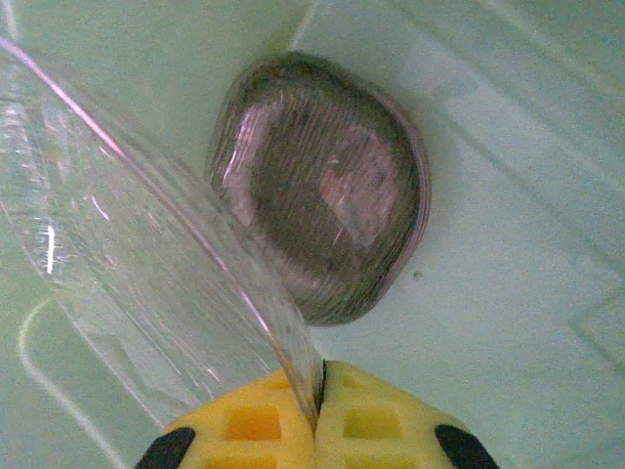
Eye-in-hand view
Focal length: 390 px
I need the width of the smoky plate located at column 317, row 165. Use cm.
roughly 12.4 cm

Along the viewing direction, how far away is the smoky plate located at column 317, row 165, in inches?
roughly 8.8 in

